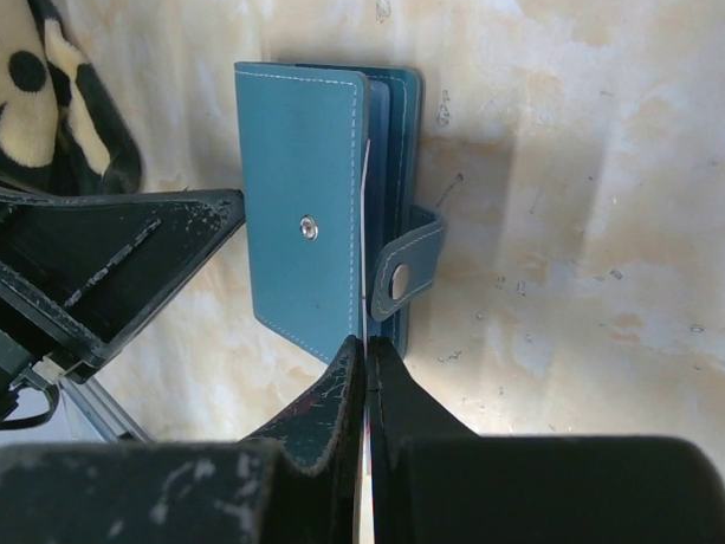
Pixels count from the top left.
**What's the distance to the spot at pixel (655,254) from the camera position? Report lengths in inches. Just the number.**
4.8

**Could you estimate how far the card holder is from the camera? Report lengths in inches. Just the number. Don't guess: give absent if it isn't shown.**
7.1

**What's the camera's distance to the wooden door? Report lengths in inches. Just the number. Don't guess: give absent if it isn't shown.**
absent

